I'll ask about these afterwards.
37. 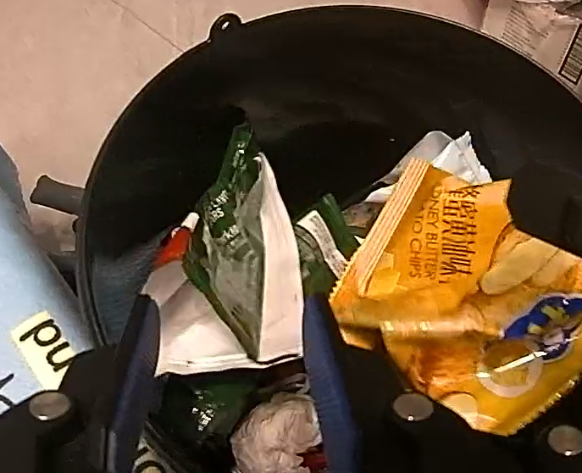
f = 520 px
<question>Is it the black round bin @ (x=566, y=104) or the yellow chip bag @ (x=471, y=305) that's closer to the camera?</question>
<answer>the yellow chip bag</answer>
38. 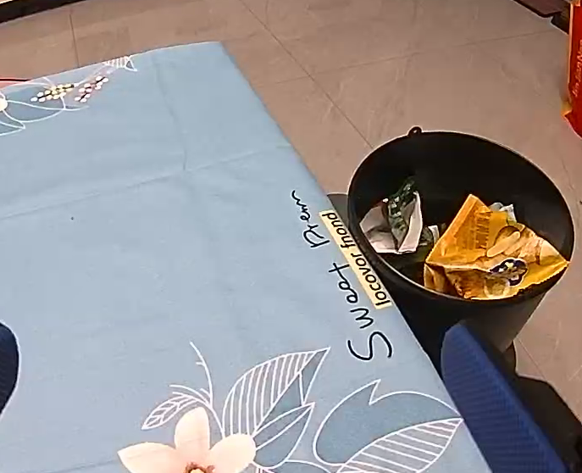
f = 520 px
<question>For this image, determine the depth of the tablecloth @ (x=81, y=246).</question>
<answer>about 43.2 cm</answer>
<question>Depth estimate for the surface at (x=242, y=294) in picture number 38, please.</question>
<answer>about 40.6 cm</answer>
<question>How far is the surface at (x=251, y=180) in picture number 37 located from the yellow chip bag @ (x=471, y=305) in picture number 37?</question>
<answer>about 10.5 cm</answer>
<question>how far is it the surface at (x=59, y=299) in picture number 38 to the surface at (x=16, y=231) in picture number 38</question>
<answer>about 9.7 cm</answer>
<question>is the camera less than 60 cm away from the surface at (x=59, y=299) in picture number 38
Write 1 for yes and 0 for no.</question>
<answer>1</answer>
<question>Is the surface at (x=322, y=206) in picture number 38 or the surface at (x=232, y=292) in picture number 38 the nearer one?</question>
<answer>the surface at (x=232, y=292) in picture number 38</answer>
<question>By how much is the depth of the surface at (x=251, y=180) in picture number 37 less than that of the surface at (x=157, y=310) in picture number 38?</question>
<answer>17.2 cm</answer>
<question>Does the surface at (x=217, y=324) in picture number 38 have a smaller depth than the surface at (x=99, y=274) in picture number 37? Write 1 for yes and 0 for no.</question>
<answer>0</answer>
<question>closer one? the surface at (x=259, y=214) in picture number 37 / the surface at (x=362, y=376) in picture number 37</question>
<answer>the surface at (x=362, y=376) in picture number 37</answer>
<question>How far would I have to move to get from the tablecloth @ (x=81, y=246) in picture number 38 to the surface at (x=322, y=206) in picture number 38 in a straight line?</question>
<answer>about 21.8 cm</answer>
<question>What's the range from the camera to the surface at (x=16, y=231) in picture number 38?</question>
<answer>about 43.8 cm</answer>
